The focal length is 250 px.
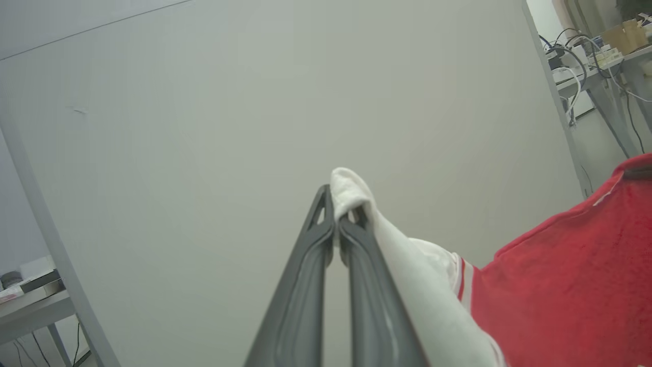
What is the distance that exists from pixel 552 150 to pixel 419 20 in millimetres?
450

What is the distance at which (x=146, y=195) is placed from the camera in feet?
1.462

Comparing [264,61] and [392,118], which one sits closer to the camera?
[264,61]

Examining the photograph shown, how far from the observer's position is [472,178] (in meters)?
0.555

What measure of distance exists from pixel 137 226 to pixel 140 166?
0.110 metres

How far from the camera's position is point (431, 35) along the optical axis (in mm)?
534

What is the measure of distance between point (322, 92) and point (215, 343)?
54.0 centimetres

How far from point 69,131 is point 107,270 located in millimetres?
269

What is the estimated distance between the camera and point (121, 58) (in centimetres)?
43.1

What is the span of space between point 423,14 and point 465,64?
145 mm

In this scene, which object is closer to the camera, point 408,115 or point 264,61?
point 264,61

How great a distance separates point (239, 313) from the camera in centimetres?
48.7

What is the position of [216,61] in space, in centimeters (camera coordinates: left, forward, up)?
(20.2, 45.3, 21.1)

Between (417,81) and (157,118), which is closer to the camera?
(157,118)

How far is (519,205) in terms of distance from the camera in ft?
1.885

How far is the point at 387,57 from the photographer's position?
51.6 centimetres

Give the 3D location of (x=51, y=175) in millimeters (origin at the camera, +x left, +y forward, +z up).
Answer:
(512, 436, 1)

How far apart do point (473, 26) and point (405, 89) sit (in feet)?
0.747

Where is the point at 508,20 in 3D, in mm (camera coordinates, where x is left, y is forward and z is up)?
(-427, 560, 364)

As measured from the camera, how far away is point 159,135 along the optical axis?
17.42 inches

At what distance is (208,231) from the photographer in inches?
18.34
